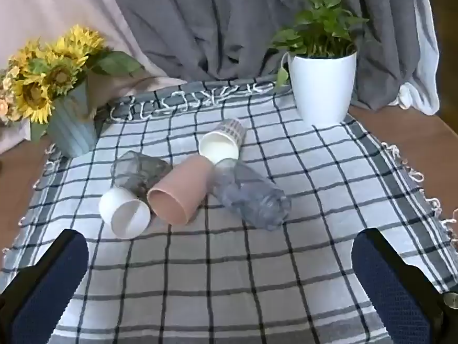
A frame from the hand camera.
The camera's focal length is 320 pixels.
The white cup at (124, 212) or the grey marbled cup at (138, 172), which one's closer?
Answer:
The white cup.
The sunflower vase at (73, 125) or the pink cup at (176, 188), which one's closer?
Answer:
The pink cup.
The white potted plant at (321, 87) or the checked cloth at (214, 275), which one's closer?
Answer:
The checked cloth.
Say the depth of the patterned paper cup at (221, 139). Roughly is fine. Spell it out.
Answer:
Five hundred fifty-six millimetres.
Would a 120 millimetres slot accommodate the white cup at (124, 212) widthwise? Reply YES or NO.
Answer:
YES.
